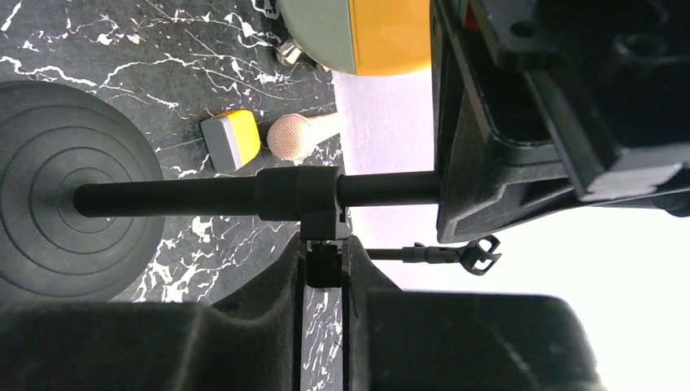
Query: Report the point-to-point distance between pixel (162,217) and pixel (347,107). (in millimeters) Number only.
Result: 440
Query: Depth estimate for pixel (199,139), please. (in millimeters) Number only.
Result: 274
Query: depth of pixel (589,243)
(in millimeters) Number only.
Result: 605
Query: Pixel (308,161) is it farther from camera than pixel (347,107)? Return a boolean.
Result: False
Query: Could you figure out which of pixel (305,76) and pixel (162,217) is farther away?
Result: pixel (305,76)
Query: How far is pixel (76,145) from me, looking through this camera? (in millimeters) Number only.
Result: 181
Query: distance pixel (308,161) and pixel (305,76)
(in millimeters) Number only.
Result: 115
